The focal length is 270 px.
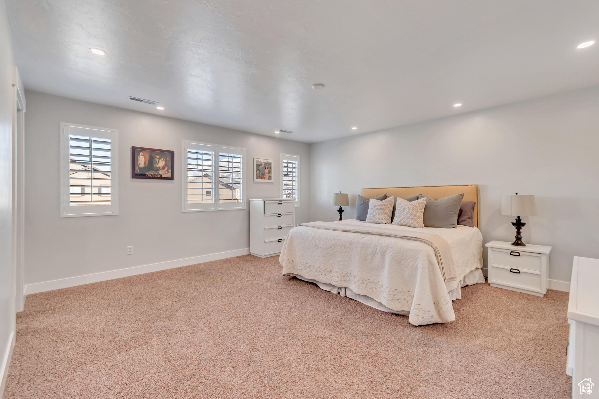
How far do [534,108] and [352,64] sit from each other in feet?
8.09

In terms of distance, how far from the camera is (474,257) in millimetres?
3225

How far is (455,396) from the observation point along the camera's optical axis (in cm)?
145

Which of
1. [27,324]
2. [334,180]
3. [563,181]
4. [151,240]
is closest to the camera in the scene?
[27,324]

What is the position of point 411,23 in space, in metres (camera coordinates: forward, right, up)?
(1.83, 0.76, 1.20)

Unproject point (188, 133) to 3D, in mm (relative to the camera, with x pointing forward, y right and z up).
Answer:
(4195, -1725, 1030)

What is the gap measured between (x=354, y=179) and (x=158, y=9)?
4028 mm

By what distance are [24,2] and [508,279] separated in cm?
479

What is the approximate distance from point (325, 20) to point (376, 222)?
2.79 metres

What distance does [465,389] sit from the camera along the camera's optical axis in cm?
150

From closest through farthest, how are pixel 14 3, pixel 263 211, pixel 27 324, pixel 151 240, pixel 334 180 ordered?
pixel 14 3 → pixel 27 324 → pixel 151 240 → pixel 263 211 → pixel 334 180

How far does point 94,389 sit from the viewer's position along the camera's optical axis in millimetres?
1521

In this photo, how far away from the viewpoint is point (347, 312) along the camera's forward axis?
249 cm

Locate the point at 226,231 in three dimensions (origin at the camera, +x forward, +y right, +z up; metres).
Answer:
(4.64, -1.26, -0.56)

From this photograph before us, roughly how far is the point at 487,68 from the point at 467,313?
2248 mm

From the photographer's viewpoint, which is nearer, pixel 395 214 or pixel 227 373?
pixel 227 373

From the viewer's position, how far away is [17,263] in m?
2.46

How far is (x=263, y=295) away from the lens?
2904 millimetres

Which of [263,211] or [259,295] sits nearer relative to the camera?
[259,295]

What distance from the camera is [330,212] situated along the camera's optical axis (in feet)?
18.2

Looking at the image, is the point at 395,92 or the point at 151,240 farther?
the point at 151,240

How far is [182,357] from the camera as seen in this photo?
1814mm

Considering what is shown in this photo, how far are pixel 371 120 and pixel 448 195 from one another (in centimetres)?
158
